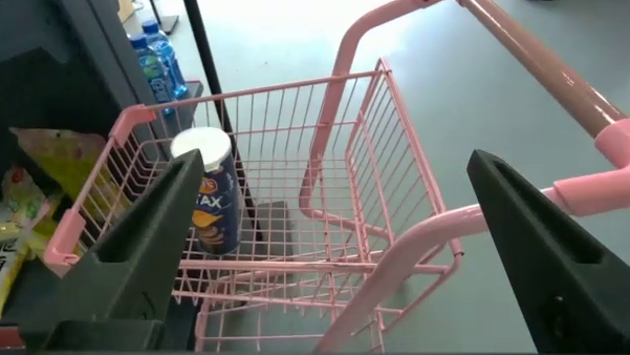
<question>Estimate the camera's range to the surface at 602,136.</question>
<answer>25.9 cm</answer>
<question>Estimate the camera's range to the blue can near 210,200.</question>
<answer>42.6 cm</answer>
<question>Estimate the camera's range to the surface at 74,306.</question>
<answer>6.5 cm</answer>
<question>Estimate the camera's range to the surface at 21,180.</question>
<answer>50.7 cm</answer>
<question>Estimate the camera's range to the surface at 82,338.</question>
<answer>6.0 cm</answer>
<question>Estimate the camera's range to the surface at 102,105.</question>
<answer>55.6 cm</answer>
